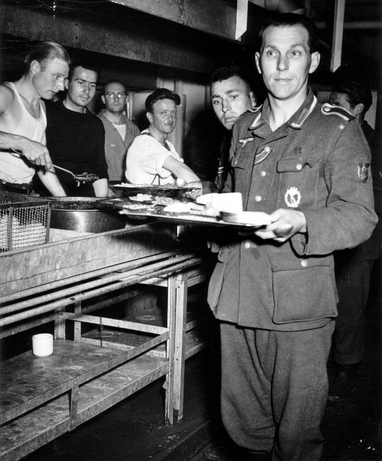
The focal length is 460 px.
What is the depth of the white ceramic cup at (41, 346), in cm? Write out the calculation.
Edges: (42, 333), (42, 357)
Real span ≈ 13.9 cm
Apparent span = 357 - 333 = 24 px
Distance from the camera = focal length * real span / apparent span = 460 * 13.9 / 24 = 266.4 cm
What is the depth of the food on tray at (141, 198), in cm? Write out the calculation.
Edges: (129, 197), (153, 197)
Real span ≈ 14.3 cm
Apparent span = 153 - 129 = 24 px
Distance from the camera = focal length * real span / apparent span = 460 * 14.3 / 24 = 274.1 cm
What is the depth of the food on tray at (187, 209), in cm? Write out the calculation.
Edges: (164, 207), (219, 213)
Real span ≈ 21.6 cm
Apparent span = sqrt((219 - 164)^2 + (213 - 207)^2) = 55 px
Distance from the camera = focal length * real span / apparent span = 460 * 21.6 / 55 = 180.7 cm
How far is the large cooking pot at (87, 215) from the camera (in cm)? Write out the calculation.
Edges: (50, 213), (125, 217)
Real span ≈ 39.1 cm
Apparent span = sqrt((125 - 50)^2 + (217 - 213)^2) = 75 px
Distance from the camera = focal length * real span / apparent span = 460 * 39.1 / 75 = 239.8 cm
